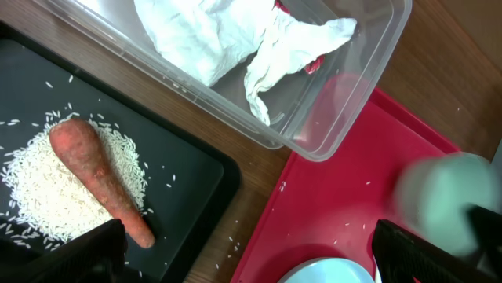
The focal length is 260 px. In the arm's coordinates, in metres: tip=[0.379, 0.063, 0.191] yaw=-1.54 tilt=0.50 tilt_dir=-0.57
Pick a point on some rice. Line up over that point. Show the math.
Rice: pixel (61, 211)
Going straight down, the gripper lands at: (197, 163)
Error right in the picture ~ -0.131 m
Error up in the picture ~ -0.042 m
Picture right, in the arm's axes = (cos(yaw), sin(yaw)) = (cos(-1.54), sin(-1.54)) = (0.031, -1.000)
Picture up, in the arm's axes = (-sin(yaw), cos(yaw)) = (1.000, 0.031)
Move = error right * picture right + error up * picture up = -0.131 * (0.031, -1.000) + (-0.042) * (1.000, 0.031) = (-0.046, 0.130) m
Target = tip + move = (0.379, 0.063) + (-0.046, 0.130) = (0.333, 0.193) m
Distance to move = sqrt((-0.046)**2 + 0.130**2) = 0.138 m
Already lined up (within 0.02 m)? 0.138 >= 0.02, so no
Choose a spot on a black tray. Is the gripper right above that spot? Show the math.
Black tray: pixel (189, 205)
Going straight down, the gripper lands at: (197, 163)
Error right in the picture ~ -0.008 m
Error up in the picture ~ -0.047 m
Picture right, in the arm's axes = (cos(yaw), sin(yaw)) = (cos(-1.54), sin(-1.54)) = (0.031, -1.000)
Picture up, in the arm's axes = (-sin(yaw), cos(yaw)) = (1.000, 0.031)
Move = error right * picture right + error up * picture up = -0.008 * (0.031, -1.000) + (-0.047) * (1.000, 0.031) = (-0.047, 0.007) m
Target = tip + move = (0.379, 0.063) + (-0.047, 0.007) = (0.332, 0.070) m
Distance to move = sqrt((-0.047)**2 + 0.007**2) = 0.048 m
Lined up (within 0.02 m)? 0.048 >= 0.02, so no
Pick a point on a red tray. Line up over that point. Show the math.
Red tray: pixel (328, 203)
Going straight down, the gripper lands at: (197, 163)
Error right in the picture ~ 0.173 m
Error up in the picture ~ -0.059 m
Picture right, in the arm's axes = (cos(yaw), sin(yaw)) = (cos(-1.54), sin(-1.54)) = (0.031, -1.000)
Picture up, in the arm's axes = (-sin(yaw), cos(yaw)) = (1.000, 0.031)
Move = error right * picture right + error up * picture up = 0.173 * (0.031, -1.000) + (-0.059) * (1.000, 0.031) = (-0.054, -0.175) m
Target = tip + move = (0.379, 0.063) + (-0.054, -0.175) = (0.325, -0.112) m
Distance to move = sqrt((-0.054)**2 + (-0.175)**2) = 0.183 m
Already lined up (within 0.02 m)? 0.183 >= 0.02, so no
